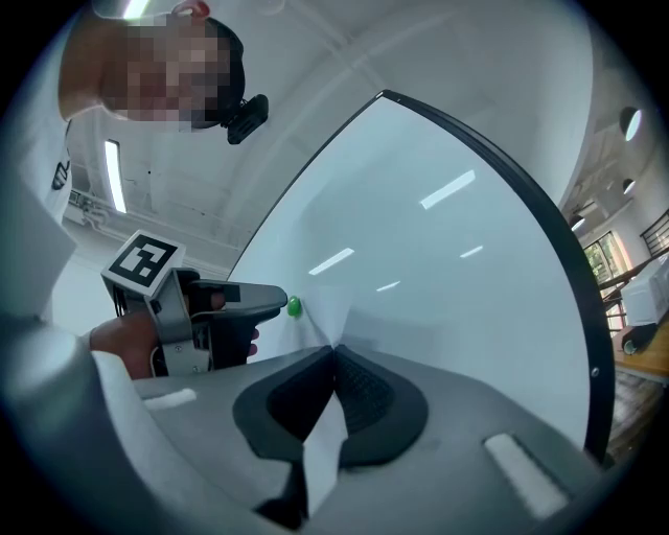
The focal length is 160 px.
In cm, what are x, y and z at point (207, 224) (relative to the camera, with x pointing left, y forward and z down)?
(279.0, 286.1, -92.9)

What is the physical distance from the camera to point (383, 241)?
0.483 ft

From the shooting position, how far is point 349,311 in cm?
15.3

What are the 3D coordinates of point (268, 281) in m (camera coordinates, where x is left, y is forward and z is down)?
(0.145, 0.330, 0.033)

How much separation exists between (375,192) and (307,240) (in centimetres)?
12.8

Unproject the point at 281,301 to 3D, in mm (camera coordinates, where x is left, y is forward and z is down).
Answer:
(62, 179, 42)

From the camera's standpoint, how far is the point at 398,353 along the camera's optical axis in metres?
0.11

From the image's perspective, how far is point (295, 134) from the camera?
180.5 cm

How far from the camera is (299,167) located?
88.71 inches

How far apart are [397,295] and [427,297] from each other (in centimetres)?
2.4

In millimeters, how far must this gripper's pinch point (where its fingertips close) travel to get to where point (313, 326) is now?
85

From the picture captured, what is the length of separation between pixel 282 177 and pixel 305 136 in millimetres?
765

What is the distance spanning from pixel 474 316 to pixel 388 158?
0.625ft

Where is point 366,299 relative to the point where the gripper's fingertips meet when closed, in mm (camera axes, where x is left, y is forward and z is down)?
(-37, 37, -22)

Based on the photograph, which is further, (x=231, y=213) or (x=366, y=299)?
(x=231, y=213)

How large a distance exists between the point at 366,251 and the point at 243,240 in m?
3.87

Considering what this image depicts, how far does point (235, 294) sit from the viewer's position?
0.14 m

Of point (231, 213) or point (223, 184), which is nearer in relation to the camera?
point (223, 184)

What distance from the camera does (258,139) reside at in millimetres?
1777

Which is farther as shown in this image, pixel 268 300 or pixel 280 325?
pixel 280 325

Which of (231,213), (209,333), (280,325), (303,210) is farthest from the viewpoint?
(231,213)

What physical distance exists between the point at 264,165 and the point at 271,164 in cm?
10.6

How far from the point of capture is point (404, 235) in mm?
133

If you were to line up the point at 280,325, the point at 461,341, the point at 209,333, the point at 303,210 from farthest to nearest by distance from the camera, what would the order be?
the point at 303,210 > the point at 280,325 > the point at 209,333 > the point at 461,341

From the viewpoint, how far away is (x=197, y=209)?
2.53 metres

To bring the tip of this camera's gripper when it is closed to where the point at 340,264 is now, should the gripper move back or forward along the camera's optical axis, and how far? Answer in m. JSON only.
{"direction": "forward", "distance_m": 0.075}

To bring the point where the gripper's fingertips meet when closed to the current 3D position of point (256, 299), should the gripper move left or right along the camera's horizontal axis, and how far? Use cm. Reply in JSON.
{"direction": "left", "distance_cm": 7.6}
